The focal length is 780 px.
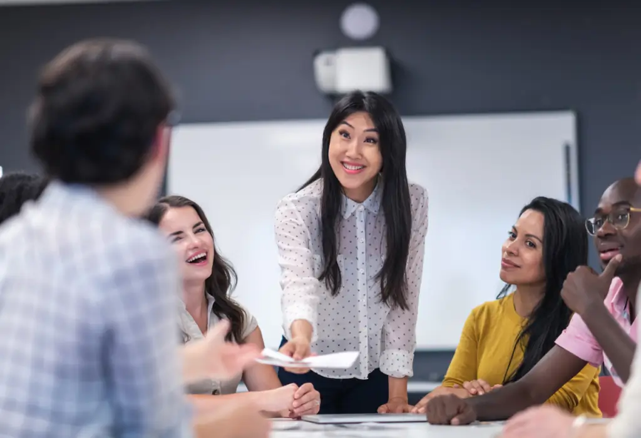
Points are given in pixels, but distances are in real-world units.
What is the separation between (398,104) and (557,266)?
249 cm

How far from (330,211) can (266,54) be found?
2.96m

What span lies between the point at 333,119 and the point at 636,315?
1085 millimetres

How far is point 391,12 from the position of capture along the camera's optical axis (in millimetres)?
5062

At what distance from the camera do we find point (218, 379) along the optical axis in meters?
2.31

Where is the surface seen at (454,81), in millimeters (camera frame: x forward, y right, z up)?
(5008, 867, 887)

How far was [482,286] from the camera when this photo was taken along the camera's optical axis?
15.8 ft

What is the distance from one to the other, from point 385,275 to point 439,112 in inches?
108

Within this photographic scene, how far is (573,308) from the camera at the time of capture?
6.19 feet

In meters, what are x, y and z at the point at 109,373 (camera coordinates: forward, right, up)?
(0.89, -0.24, -0.18)

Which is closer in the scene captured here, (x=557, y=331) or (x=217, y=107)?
(x=557, y=331)

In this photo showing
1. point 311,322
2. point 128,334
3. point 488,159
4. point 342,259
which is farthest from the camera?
point 488,159

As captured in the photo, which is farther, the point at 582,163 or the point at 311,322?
the point at 582,163

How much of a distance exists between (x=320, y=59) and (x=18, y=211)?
10.4ft

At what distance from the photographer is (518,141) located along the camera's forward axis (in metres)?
4.88

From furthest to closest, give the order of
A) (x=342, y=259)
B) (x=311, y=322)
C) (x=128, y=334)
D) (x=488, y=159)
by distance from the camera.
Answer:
(x=488, y=159)
(x=342, y=259)
(x=311, y=322)
(x=128, y=334)

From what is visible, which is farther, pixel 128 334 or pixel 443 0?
pixel 443 0

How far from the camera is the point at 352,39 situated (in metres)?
5.09

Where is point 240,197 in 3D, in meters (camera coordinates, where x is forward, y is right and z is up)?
(5.05, -0.52, 0.14)

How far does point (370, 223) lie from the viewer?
99.7 inches

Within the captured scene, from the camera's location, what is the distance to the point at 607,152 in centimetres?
489

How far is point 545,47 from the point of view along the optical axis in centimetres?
498

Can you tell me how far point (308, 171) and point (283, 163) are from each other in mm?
171
